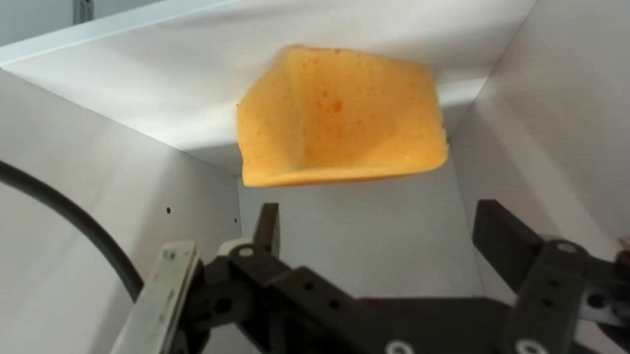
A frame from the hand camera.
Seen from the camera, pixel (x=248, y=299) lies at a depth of 4.5 inches.
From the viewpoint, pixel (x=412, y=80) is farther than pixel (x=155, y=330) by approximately 4.8 inches.
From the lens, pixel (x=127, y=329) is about 3.2 inches away.
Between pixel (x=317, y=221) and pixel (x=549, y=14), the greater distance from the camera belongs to pixel (x=317, y=221).
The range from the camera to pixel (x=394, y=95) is 7.8 inches.
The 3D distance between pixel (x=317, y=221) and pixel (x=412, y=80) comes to 9.0 inches.
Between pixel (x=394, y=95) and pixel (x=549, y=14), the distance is 3.0 inches.
